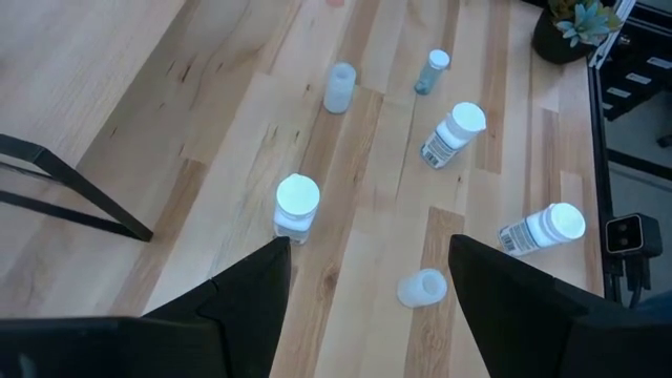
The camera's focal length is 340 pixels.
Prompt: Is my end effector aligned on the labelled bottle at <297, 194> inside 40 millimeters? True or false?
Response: false

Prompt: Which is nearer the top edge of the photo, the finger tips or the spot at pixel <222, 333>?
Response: the finger tips

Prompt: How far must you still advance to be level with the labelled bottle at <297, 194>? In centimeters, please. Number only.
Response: 18.9

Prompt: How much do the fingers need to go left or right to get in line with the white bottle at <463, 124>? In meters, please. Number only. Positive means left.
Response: -0.124

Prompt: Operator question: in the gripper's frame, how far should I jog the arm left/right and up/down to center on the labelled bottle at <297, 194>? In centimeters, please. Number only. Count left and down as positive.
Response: [4.8, 5.0]

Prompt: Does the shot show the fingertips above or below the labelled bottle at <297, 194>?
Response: below

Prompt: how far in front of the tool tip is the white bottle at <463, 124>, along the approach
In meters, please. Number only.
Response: 0.276

